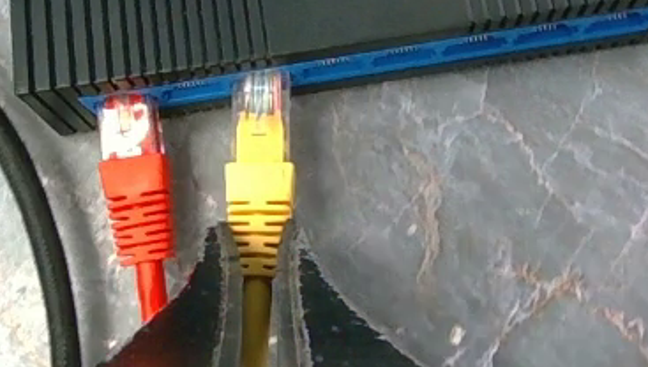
(1) Let me know the depth of the spot at pixel (161, 46). Answer in centimeters. A rough figure will do.
Solution: 15
(2) How far off is the spot at pixel (184, 36) from whoever took this picture in centimeters? A rough figure will do.
Solution: 15
(3) What's the range from the camera to the spot at pixel (221, 53) in centimeters? A rough figure will do.
Solution: 15
(4) i need the depth for the spot at pixel (269, 224)
Answer in centimeters. A rough figure will do.
Solution: 14
(5) The spot at pixel (564, 189) is how far from the camera in centimeters? A rough figure will do.
Solution: 16
(6) Find the real distance, not the image one, between the spot at pixel (4, 152) and the spot at pixel (564, 189). Answer in centimeters. A rough figure will do.
Solution: 12
